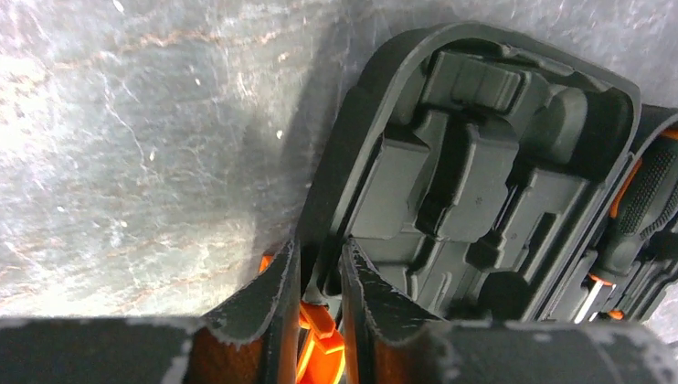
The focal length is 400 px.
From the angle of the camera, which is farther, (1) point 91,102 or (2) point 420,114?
(2) point 420,114

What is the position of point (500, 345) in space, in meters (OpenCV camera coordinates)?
(0.013, 0.013, 0.033)

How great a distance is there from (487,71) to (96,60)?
0.442 ft

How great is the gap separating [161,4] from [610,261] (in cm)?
27.2

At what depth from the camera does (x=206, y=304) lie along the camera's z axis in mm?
166

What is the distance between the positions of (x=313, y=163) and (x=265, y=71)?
0.133 ft

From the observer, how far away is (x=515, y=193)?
0.181 metres

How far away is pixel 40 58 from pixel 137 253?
70mm

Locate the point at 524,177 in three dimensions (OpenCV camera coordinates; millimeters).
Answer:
(82, -6, 179)

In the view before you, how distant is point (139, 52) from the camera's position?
0.116 meters

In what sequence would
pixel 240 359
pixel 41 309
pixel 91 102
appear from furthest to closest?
1. pixel 41 309
2. pixel 91 102
3. pixel 240 359

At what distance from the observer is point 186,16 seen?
0.118 meters

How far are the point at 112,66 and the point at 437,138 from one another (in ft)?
0.373

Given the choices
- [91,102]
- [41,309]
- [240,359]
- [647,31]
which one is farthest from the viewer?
[647,31]

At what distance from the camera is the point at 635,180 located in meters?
0.228

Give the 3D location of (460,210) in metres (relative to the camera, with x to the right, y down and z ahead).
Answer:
(0.049, 0.008, 0.162)

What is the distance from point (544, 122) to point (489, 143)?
2.04 inches

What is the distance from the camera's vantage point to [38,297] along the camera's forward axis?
0.440 ft

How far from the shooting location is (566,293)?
0.245m

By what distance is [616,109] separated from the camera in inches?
7.21

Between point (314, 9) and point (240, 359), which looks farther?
point (314, 9)

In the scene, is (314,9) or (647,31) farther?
(647,31)

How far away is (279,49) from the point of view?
0.133 meters
